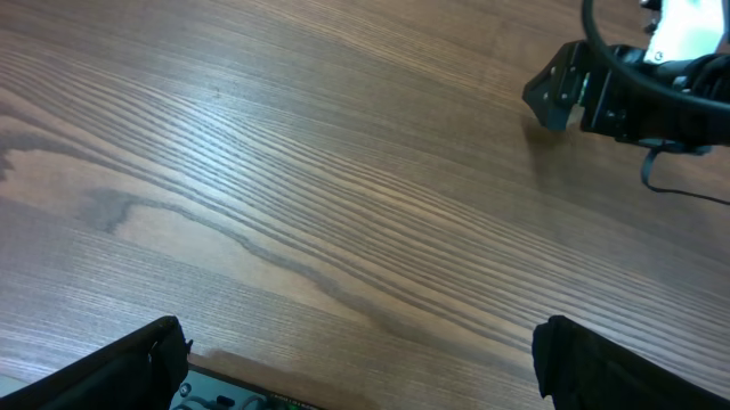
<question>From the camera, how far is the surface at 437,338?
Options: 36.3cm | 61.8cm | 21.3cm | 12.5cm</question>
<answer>36.3cm</answer>
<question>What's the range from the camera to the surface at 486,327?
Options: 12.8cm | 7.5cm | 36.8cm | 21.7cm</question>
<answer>36.8cm</answer>
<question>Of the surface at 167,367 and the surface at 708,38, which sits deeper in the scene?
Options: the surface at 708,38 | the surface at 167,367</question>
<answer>the surface at 708,38</answer>
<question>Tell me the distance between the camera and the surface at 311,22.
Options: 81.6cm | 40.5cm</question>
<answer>40.5cm</answer>
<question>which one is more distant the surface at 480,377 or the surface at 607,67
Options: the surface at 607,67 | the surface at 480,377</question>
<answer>the surface at 480,377</answer>
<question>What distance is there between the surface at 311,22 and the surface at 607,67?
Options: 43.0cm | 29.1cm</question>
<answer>29.1cm</answer>
